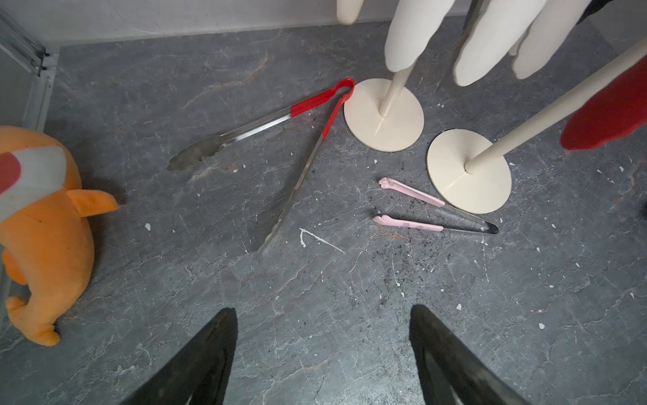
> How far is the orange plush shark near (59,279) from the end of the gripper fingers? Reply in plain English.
The distance separating the orange plush shark near (59,279) from the fingertips is 328mm.
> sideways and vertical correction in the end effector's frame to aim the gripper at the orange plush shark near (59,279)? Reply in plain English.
The alignment correction needed for the orange plush shark near (59,279) in the gripper's own frame is 288mm to the left and 102mm down.
